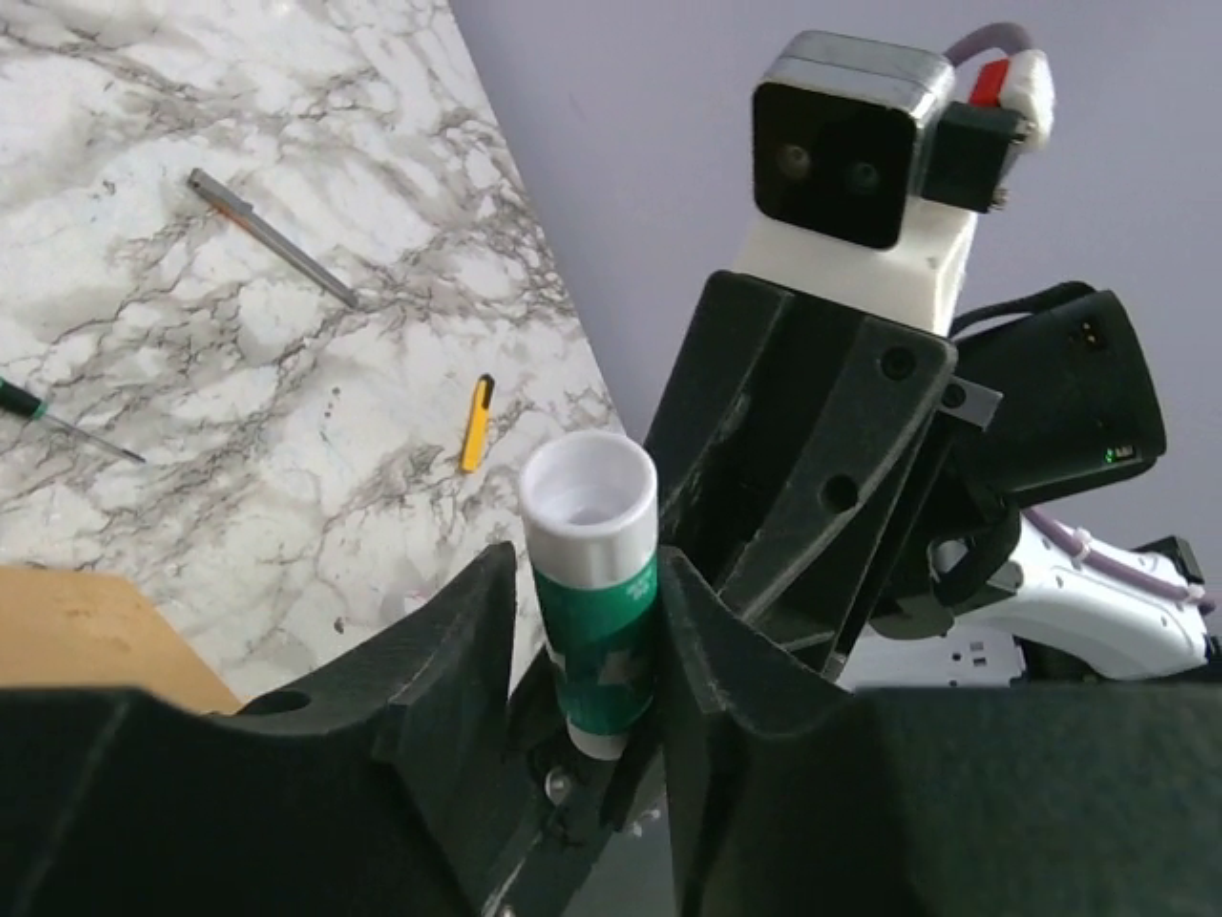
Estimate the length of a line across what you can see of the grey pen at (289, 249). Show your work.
Real size ≈ 12.9 cm
Endpoints: (190, 174), (357, 301)
Apparent size = √((357 - 190)² + (301 - 174)²) = 210 px
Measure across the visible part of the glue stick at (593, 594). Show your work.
Real size ≈ 1.8 cm
Endpoints: (539, 597), (655, 592)
Apparent size = √((655 - 539)² + (597 - 592)²) = 116 px
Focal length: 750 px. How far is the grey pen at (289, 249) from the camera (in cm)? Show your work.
Depth = focal length × real size / apparent size = 750 × 12.9 / 210 = 46.1 cm
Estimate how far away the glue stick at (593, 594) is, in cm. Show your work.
Depth = focal length × real size / apparent size = 750 × 1.8 / 116 = 11.6 cm
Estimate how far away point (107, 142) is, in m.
0.41
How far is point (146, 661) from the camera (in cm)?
34.0
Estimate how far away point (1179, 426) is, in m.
0.66
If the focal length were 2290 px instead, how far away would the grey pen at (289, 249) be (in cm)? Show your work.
Depth = focal length × real size / apparent size = 2290 × 12.9 / 210 = 140.7 cm
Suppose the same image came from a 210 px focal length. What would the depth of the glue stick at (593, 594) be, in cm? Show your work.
Depth = focal length × real size / apparent size = 210 × 1.8 / 116 = 3.3 cm
